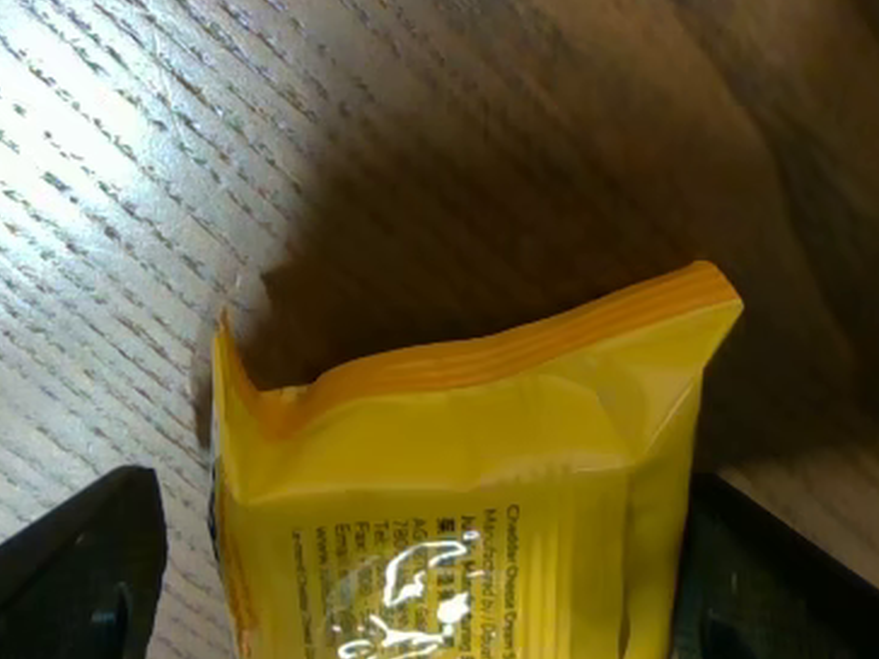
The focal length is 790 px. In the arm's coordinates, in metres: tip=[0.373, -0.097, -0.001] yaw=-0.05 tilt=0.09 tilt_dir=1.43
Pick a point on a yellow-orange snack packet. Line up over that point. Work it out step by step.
Yellow-orange snack packet: pixel (455, 483)
Where the gripper would land: (400, 509)
Gap right in the picture ≈ 0.005 m
Gap up in the picture ≈ 0.014 m
Picture right, in the arm's axes = (cos(yaw), sin(yaw)) = (cos(-0.05), sin(-0.05)) = (0.999, -0.050)
Picture up, in the arm's axes = (-sin(yaw), cos(yaw)) = (0.050, 0.999)
Move = gap right · picture right + gap up · picture up = 0.005 · (0.999, -0.050) + 0.014 · (0.050, 0.999) = (0.006, 0.014) m
Goal = tip + move = (0.373, -0.097) + (0.006, 0.014) = (0.379, -0.083) m
Distance to move = √(0.006² + 0.014²) = 0.015 m
Lined up already (within 0.02 m)? 0.015 < 0.02, so yes
